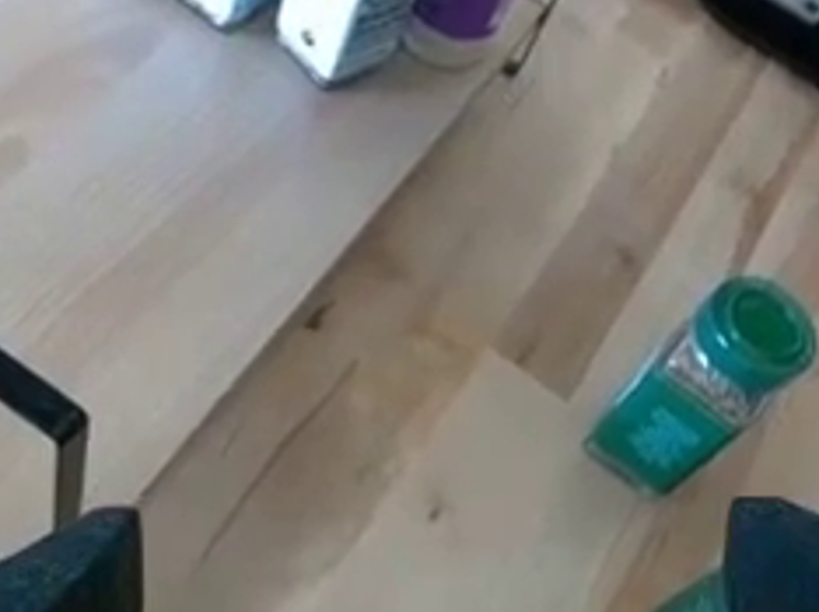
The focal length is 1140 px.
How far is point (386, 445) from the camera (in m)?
0.488
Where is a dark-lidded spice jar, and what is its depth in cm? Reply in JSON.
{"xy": [726, 361], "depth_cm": 42.5}
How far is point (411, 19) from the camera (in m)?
0.535
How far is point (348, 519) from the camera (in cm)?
46.6
